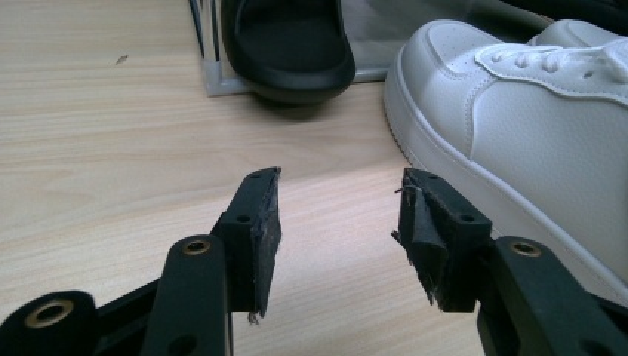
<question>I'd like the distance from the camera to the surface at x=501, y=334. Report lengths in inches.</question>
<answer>2.6 inches.</answer>
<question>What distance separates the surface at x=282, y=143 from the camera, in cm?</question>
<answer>21.2 centimetres.</answer>
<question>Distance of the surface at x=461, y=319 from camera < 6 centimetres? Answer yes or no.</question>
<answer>No.</answer>
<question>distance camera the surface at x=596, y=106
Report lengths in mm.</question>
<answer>131 millimetres.</answer>
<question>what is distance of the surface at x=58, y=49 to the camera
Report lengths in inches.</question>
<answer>10.1 inches.</answer>
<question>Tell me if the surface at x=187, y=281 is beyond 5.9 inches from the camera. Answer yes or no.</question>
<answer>No.</answer>
